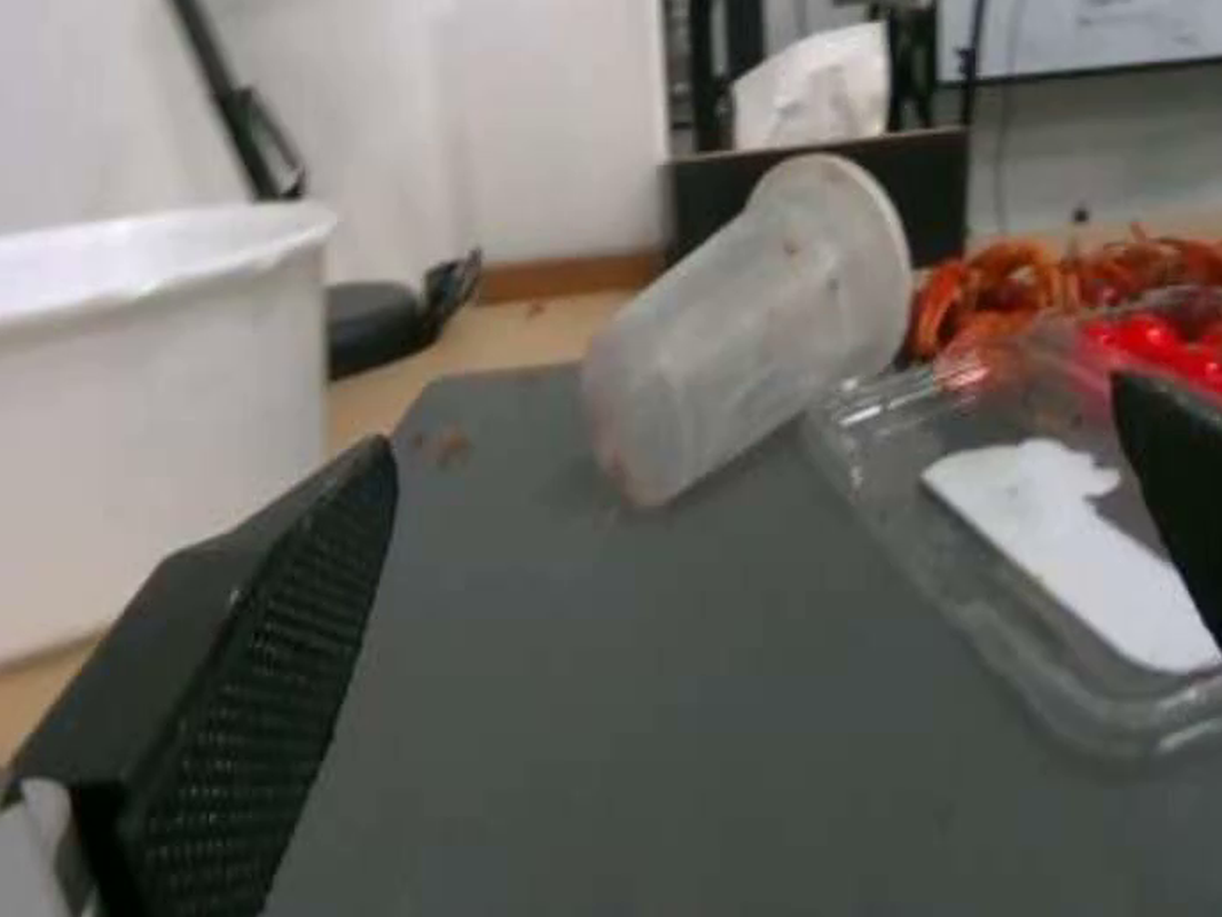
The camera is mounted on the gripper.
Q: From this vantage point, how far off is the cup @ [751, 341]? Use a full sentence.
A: Along the camera's viewing axis, the cup @ [751, 341] is 34.0 centimeters out.
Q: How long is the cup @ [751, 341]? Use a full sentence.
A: Lengthwise, the cup @ [751, 341] comes in at around 15.7 centimeters.
